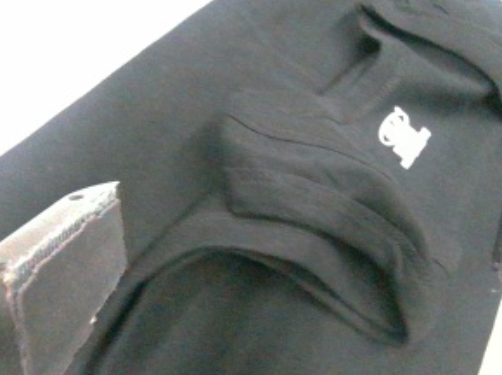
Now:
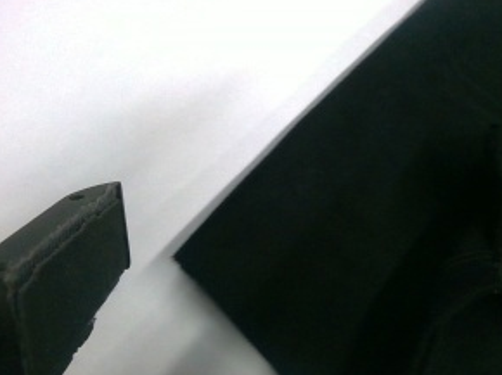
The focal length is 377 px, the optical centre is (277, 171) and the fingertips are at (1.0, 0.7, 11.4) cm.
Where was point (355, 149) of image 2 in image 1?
[126, 125]
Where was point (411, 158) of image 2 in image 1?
[191, 130]
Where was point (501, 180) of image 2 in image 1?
[228, 148]
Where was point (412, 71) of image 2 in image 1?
[212, 48]
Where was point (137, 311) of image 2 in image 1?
out of view
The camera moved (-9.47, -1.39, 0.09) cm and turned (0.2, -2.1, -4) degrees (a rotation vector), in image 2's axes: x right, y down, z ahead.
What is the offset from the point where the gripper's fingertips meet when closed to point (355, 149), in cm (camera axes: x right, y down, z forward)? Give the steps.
Same point in image 1: (126, 125)
Lens distortion: small
Without the rotation = (126, 125) rotated by (-0.2, 2.1, 4) degrees = (145, 117)
Disparity in x = 145 - 355 = -210 px
Pixels from centre = 145 - 277 = -132 px
Depth = (focal length * move right - pixels from centre * move ahead) / disparity = (377 * (-9.47) - (-132) * 0.09) / (-210) = (-3570.19 - (-11.88)) / (-210) = -3558.31 / (-210) = 16.9 cm
Right of the camera = (x - centre x) * depth / focal length = (355 - 277) * 16.9 / 377 = 3.5 cm
Down from the camera = (y - centre y) * depth / focal length = (149 - 171) * 16.9 / 377 = -1.0 cm
Offset = (right, down, depth) - fingertips = (3.5, -1.0, 16.9) - (1.0, 0.7, 11.4) = (2.5, -1.7, 5.5) cm
Between the fingers? no
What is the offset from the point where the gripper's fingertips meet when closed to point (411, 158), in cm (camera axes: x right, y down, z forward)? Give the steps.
Same point in image 1: (191, 130)
Lens distortion: small
Without the rotation = (191, 130) rotated by (-0.2, 2.1, 4) degrees = (208, 126)
Disparity in x = 208 - 411 = -203 px
Pixels from centre = 208 - 277 = -69 px
Depth = (focal length * move right - pixels from centre * move ahead) / disparity = (377 * (-9.47) - (-69) * 0.09) / (-203) = (-3570.19 - (-6.21)) / (-203) = -3563.98 / (-203) = 17.6 cm
Right of the camera = (x - centre x) * depth / focal length = (411 - 277) * 17.6 / 377 = 6.3 cm
Down from the camera = (y - centre y) * depth / focal length = (158 - 171) * 17.6 / 377 = -0.6 cm
Offset = (right, down, depth) - fingertips = (6.3, -0.6, 17.6) - (1.0, 0.7, 11.4) = (5.3, -1.3, 6.2) cm
Between the fingers? no
